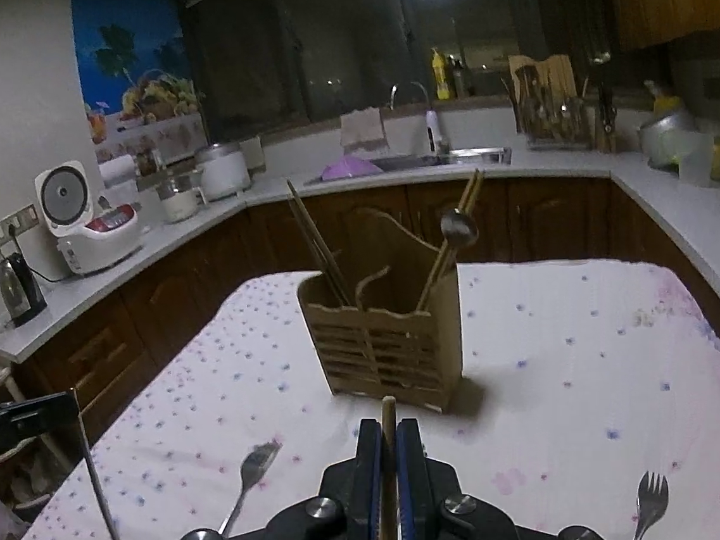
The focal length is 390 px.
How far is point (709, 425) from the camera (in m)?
0.28
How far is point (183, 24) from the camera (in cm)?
168.1
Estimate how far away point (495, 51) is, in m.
1.48
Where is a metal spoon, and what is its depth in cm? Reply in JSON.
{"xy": [257, 462], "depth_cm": 37.0}
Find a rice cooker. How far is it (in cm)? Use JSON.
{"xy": [222, 162], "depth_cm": 166.2}
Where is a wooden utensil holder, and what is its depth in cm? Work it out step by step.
Position in the image: (377, 347)
Endpoints: (369, 396), (397, 223)
Span in pixels = sqrt((397 - 369)**2 + (396 - 223)**2) = 175 px
Actual span ~ 18.5 cm
Depth = focal length * actual span / span in pixels = 390 * 18.5 / 175 = 41.2 cm
